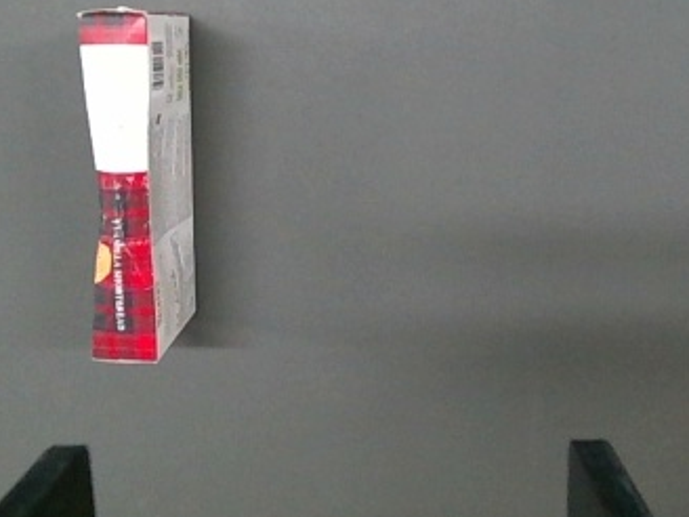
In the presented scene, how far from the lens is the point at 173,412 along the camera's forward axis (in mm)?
611

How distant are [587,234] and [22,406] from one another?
1.393ft

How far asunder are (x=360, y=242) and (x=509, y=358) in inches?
5.39

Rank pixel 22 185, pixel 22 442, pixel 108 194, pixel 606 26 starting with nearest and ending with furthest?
pixel 108 194 < pixel 606 26 < pixel 22 185 < pixel 22 442

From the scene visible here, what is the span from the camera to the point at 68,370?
605 millimetres

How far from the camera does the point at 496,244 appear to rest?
56.5 cm

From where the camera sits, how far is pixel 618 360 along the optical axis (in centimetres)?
58.4

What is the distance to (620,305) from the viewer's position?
573 mm

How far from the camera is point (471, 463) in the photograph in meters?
0.612

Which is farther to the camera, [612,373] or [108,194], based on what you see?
[612,373]

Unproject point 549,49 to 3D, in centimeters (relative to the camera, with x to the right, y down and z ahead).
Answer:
(13.6, -13.9, 52.6)

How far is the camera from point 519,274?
22.46 inches

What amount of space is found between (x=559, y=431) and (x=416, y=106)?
0.264 metres

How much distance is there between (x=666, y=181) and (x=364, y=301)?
0.225m

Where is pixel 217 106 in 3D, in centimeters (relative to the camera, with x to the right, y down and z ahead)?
(-8.5, -10.3, 54.9)

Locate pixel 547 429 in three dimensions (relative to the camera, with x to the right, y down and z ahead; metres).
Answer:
(0.150, 0.125, 0.604)

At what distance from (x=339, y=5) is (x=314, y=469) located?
0.335 metres

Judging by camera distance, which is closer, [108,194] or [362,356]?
[108,194]

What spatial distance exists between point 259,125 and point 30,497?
0.444 meters

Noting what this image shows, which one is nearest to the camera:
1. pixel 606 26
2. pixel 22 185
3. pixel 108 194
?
pixel 108 194

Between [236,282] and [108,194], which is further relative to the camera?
[236,282]

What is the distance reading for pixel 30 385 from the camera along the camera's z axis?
1.998 feet

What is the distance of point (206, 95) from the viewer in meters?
0.548
